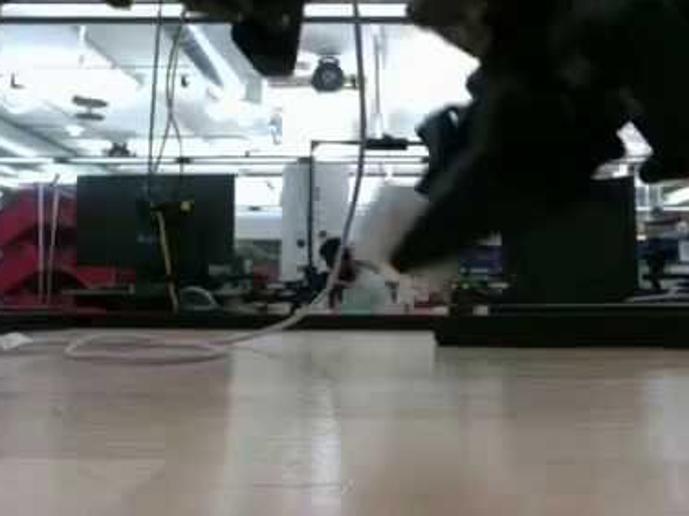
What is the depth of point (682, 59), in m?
0.174
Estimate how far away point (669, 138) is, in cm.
17.8
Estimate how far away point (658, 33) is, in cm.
17.1
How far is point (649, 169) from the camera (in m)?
0.198
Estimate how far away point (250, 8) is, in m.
0.289
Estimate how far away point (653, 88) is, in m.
0.171
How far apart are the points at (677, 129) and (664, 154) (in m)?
0.027
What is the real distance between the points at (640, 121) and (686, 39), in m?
0.040
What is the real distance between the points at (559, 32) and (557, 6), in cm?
6.4
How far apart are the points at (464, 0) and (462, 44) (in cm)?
3.4
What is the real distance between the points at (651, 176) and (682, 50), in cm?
4.2
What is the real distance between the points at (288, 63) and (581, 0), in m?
0.165
